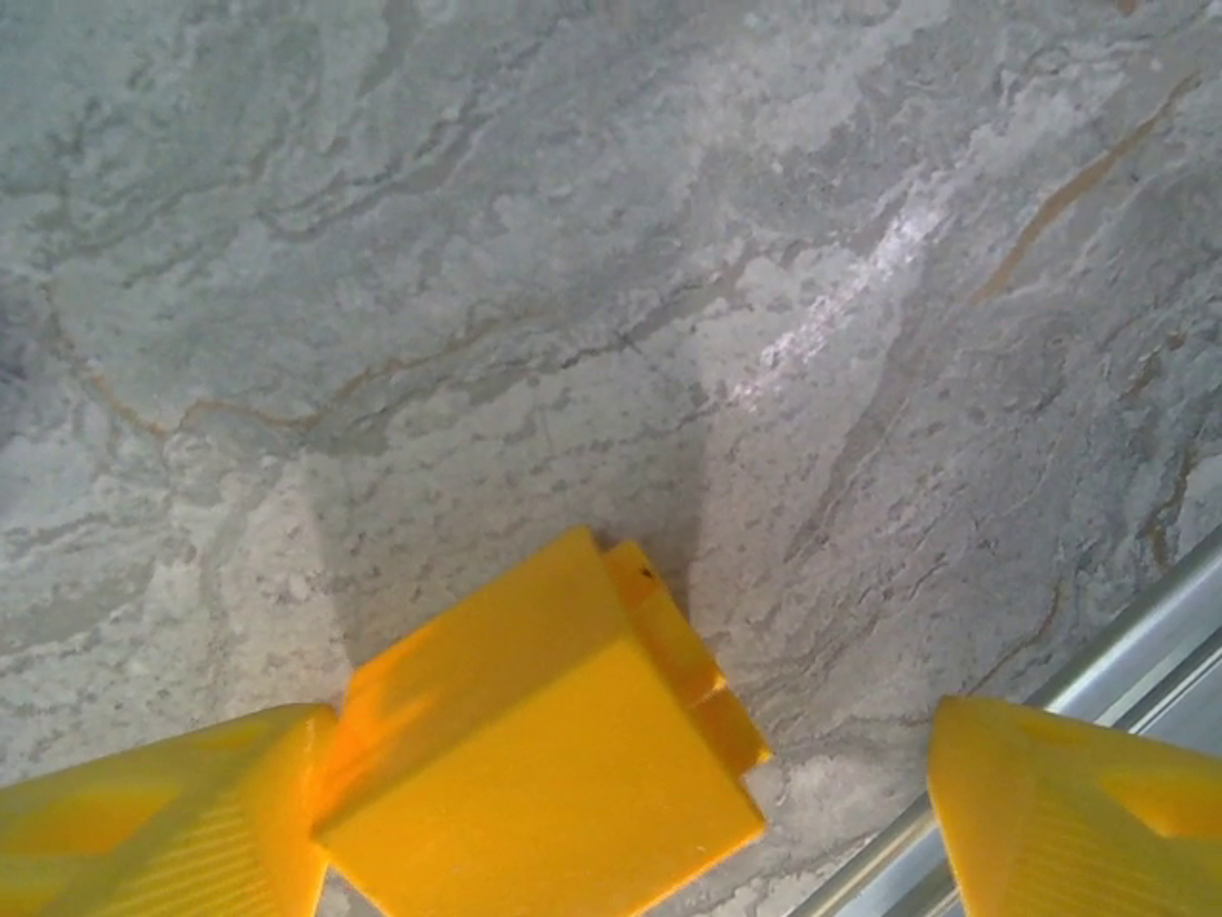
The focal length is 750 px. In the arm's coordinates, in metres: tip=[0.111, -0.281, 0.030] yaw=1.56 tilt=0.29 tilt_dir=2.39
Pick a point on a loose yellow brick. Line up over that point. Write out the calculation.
Loose yellow brick: at (554, 746)
Spot straight below the gripper: (630, 741)
Offset right in the picture ≈ -0.011 m
Offset up in the picture ≈ 0.010 m
Picture right, in the arm's axes = (cos(yaw), sin(yaw)) = (cos(1.56), sin(1.56)) = (0.011, 1.000)
Picture up, in the arm's axes = (-sin(yaw), cos(yaw)) = (-1.000, 0.011)
Move = offset right × picture right + offset up × picture up = -0.011 × (0.011, 1.000) + 0.010 × (-1.000, 0.011) = (-0.010, -0.011) m
Target = tip + move = (0.111, -0.281) + (-0.010, -0.011) = (0.101, -0.292) m
Distance to move = √((-0.010)² + (-0.011)²) = 0.015 m
Lined up to begin with (within 0.02 m)? 0.015 < 0.02, so yes
